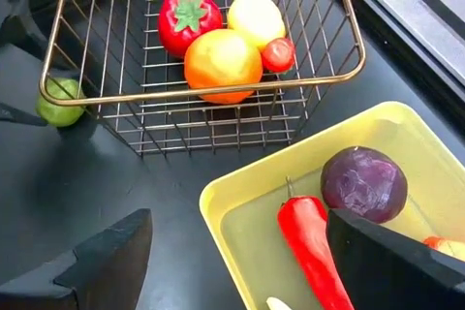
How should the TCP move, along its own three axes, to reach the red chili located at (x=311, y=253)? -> 2.4 inches right; 3.6 inches down; 4.5 inches forward.
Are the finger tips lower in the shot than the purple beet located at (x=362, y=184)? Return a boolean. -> True.
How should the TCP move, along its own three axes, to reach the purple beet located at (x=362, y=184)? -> 3.9 inches right; 1.5 inches down; 4.9 inches forward.
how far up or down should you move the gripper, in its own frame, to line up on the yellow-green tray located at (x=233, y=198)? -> 2.4 inches down.
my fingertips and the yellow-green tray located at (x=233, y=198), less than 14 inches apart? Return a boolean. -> True
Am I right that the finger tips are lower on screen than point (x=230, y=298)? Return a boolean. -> False.
